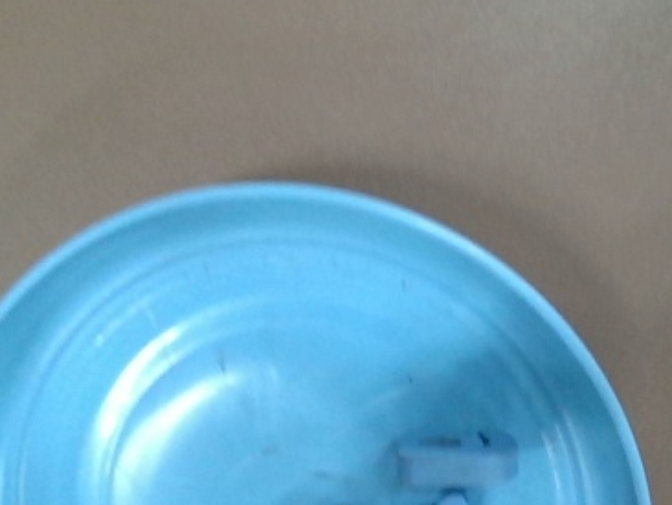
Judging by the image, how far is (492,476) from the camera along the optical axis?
0.184m

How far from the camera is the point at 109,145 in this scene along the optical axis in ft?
0.701

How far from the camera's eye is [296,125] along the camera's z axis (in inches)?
8.03

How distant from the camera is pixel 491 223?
0.196 metres

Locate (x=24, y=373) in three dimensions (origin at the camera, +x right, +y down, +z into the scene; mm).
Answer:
(-87, 34, 204)

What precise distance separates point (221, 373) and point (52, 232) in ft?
0.217

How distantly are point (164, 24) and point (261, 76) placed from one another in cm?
3.1

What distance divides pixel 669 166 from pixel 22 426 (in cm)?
19.5

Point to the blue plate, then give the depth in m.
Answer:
(85, 414), 0.210 m

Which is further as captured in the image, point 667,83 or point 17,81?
point 17,81

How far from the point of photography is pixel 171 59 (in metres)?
0.209

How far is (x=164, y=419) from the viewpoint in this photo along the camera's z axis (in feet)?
0.685

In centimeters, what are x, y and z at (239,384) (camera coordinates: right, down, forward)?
(-2.7, 3.8, 20.4)

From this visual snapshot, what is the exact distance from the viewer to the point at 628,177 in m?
0.189

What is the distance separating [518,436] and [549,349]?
2.9 centimetres

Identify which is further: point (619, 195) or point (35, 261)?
point (35, 261)

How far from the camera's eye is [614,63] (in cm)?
18.8
